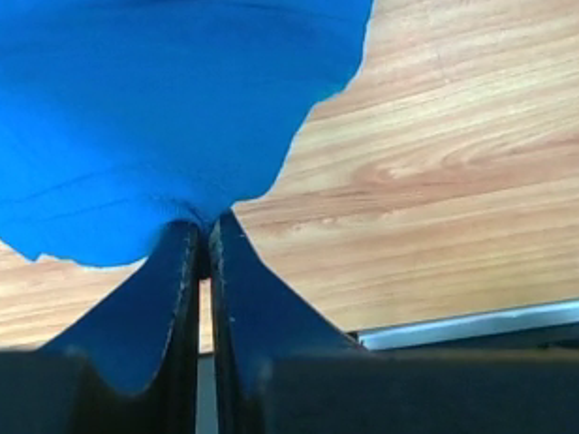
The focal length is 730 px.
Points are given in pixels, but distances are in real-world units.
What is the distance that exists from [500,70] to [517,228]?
71 mm

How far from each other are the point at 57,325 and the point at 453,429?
13.85 inches

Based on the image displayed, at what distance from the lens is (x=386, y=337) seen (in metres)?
0.356

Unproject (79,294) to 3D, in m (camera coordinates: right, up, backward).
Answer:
(-0.102, -0.038, -0.353)

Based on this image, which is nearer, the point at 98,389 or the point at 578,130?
the point at 98,389

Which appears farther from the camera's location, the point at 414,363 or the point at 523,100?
the point at 523,100

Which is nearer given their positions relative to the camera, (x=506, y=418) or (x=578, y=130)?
(x=506, y=418)

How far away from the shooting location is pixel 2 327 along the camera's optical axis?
14.25 inches

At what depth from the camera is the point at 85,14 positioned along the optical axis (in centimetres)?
29.1

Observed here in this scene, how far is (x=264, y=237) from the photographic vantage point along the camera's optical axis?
1.107 feet

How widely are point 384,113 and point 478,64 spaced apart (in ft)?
0.141

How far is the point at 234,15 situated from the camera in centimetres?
28.9

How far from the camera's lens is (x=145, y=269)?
0.108 metres

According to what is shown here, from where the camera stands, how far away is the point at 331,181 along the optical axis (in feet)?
1.071

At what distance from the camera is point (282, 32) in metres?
0.289

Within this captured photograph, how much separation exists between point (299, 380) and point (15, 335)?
0.357 meters

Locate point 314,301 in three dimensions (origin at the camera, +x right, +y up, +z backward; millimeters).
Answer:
(11, -39, -350)

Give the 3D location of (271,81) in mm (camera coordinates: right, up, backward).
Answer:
(-7, 53, -280)

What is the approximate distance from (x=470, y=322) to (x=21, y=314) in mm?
215

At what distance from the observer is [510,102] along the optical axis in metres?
0.310
